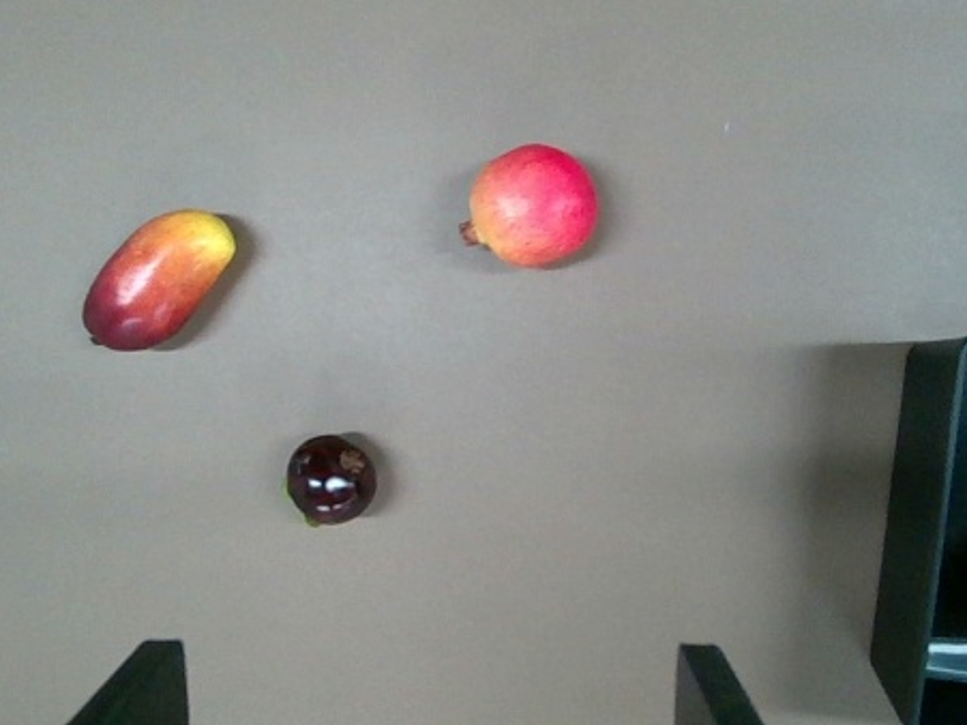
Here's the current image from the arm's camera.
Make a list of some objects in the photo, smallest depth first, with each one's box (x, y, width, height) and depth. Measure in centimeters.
- red apple: [461, 144, 137, 124]; 49.3 cm
- red apple: [84, 210, 152, 142]; 55.1 cm

